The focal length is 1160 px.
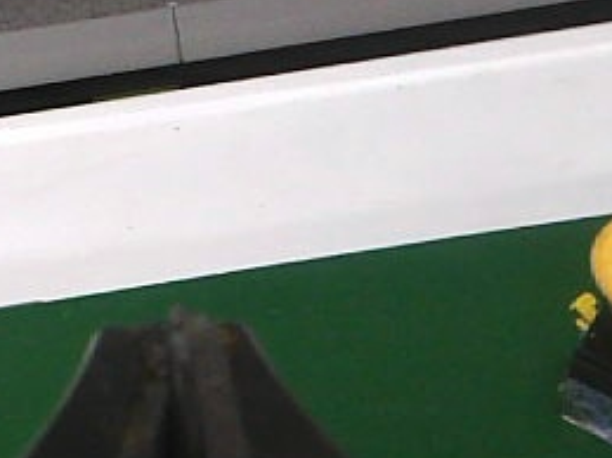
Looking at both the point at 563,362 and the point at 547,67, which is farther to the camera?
the point at 547,67

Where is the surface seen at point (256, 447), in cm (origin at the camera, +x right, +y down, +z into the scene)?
(-0.4, 1.7, 9.2)

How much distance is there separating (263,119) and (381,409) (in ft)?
0.689

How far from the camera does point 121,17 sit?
0.532m

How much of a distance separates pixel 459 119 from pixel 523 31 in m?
0.073

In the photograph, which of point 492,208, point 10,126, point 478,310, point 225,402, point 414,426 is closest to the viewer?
point 225,402

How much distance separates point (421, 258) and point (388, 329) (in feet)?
0.103

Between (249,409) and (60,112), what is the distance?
1.570ft

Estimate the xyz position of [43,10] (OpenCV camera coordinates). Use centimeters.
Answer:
(-11.7, -9.8, 50.7)

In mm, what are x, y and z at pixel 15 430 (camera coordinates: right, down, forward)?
(-94, 66, 374)

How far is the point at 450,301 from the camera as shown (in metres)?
0.400

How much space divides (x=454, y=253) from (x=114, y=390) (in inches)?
12.50

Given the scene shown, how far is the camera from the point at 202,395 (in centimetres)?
10.2

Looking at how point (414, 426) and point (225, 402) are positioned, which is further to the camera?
point (414, 426)

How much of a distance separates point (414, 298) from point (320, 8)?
0.656 feet

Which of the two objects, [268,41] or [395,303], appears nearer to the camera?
[395,303]

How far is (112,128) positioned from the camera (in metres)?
0.549

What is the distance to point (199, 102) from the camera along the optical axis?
1.833ft

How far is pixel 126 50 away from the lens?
55.0cm

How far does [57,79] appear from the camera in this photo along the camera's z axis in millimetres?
558

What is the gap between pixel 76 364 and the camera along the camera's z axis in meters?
0.389

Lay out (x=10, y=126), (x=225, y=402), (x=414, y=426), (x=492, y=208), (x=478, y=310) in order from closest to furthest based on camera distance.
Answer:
(x=225, y=402), (x=414, y=426), (x=478, y=310), (x=492, y=208), (x=10, y=126)

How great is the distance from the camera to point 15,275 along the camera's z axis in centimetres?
49.6
